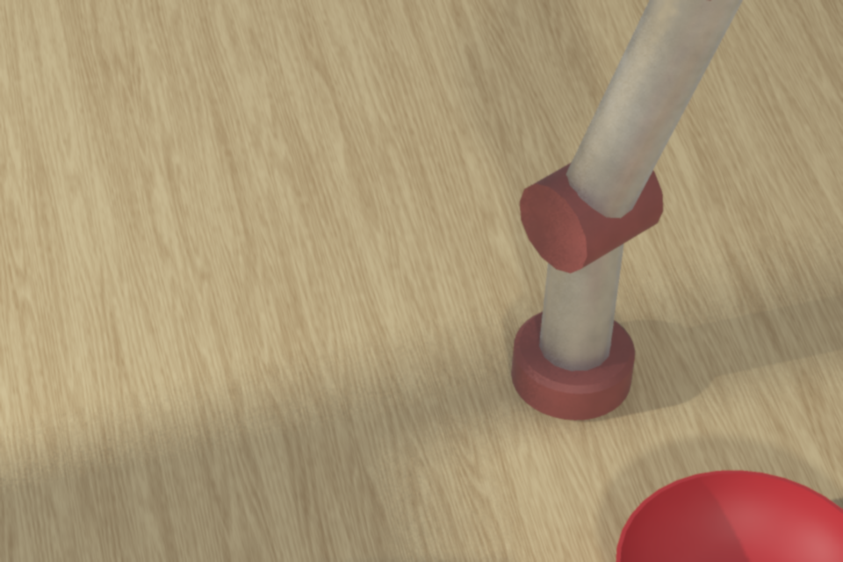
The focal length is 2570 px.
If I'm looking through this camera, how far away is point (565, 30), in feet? ~6.9 feet
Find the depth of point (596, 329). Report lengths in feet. ~5.8 feet
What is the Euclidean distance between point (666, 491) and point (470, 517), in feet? ~0.4 feet
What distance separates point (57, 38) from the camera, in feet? ~6.8 feet
